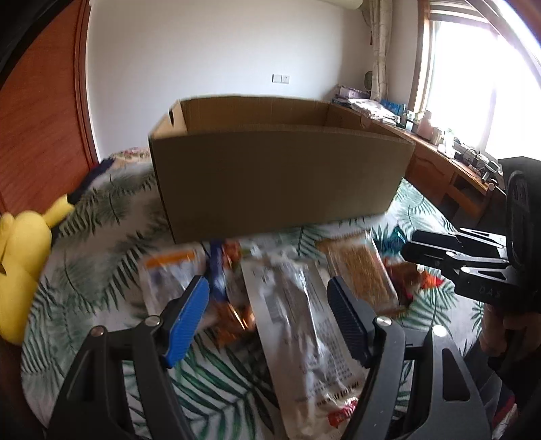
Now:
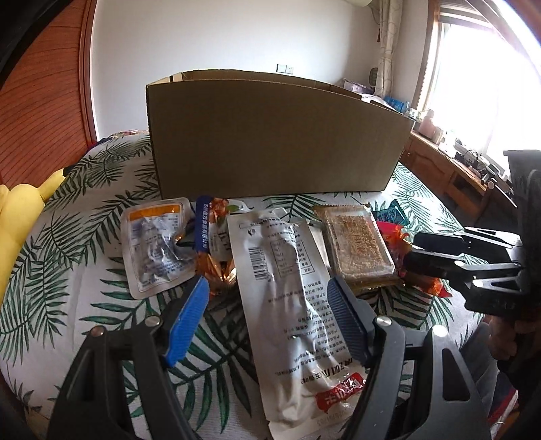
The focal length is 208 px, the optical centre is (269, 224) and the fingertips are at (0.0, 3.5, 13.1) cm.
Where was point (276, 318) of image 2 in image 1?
[292, 356]
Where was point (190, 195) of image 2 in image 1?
[201, 236]
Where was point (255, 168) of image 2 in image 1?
[263, 208]
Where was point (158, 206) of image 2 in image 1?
[173, 253]
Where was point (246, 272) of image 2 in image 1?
[263, 317]
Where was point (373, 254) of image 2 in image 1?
[377, 288]
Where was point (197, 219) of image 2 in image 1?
[212, 265]
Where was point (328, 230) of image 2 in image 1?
[333, 269]
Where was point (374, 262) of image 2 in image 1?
[378, 296]
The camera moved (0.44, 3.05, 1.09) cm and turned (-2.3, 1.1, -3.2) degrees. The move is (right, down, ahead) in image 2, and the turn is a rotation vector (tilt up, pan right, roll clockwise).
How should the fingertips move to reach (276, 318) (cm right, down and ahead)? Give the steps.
Same point in image 1: (292, 356)
Lens distortion: too large to triangulate
Estimated depth ≈ 11.3 cm
Right of the camera ≈ 0.4 cm
Down from the camera ≈ 5.4 cm
Offset = (right, down, depth) − fingertips = (0.4, 5.4, 11.3) − (0.0, 3.5, 13.1) = (0.4, 1.9, -1.8) cm
Between the fingers? maybe
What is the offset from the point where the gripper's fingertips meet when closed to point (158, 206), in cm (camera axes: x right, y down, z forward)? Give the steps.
Same point in image 1: (173, 253)
Lens distortion: too large to triangulate
Estimated depth ≈ 15.9 cm
Right of the camera ≈ -9.4 cm
Down from the camera ≈ -1.6 cm
Offset = (right, down, depth) − fingertips = (-9.4, -1.6, 15.9) − (0.0, 3.5, 13.1) = (-9.4, -5.1, 2.8) cm
Between the fingers? no
